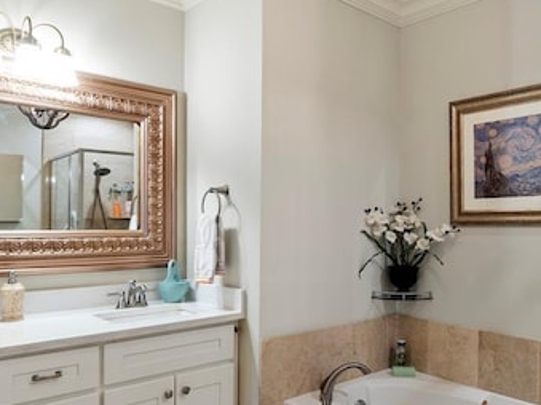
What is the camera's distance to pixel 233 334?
2402 millimetres

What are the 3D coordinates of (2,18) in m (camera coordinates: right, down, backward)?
(-1.23, -0.85, -2.42)

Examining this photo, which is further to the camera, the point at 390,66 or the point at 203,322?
the point at 390,66

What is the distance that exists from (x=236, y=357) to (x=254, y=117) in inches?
46.8

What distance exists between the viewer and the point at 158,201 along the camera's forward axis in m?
2.81

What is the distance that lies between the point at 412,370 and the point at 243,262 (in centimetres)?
117

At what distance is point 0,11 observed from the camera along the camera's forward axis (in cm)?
240

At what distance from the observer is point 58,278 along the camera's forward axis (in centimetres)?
251

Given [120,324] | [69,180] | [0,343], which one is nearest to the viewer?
[0,343]

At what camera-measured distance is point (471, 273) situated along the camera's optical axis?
2551 mm

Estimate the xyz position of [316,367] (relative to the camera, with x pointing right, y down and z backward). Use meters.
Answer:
(0.25, 0.86, -2.50)

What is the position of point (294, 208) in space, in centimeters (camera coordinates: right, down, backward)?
(13, 3, -246)

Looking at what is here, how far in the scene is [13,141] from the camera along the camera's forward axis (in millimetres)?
2444

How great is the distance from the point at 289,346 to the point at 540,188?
1.46 m

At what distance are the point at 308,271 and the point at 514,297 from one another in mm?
1055

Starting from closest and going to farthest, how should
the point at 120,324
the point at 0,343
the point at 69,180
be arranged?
the point at 0,343 → the point at 120,324 → the point at 69,180

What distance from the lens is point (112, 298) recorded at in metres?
2.64

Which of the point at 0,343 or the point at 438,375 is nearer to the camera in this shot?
the point at 0,343

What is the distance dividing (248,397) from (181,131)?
5.01 feet

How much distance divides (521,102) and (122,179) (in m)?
2.12

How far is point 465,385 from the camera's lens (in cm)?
252

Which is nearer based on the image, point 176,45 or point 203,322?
point 203,322

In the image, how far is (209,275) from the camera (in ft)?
8.10
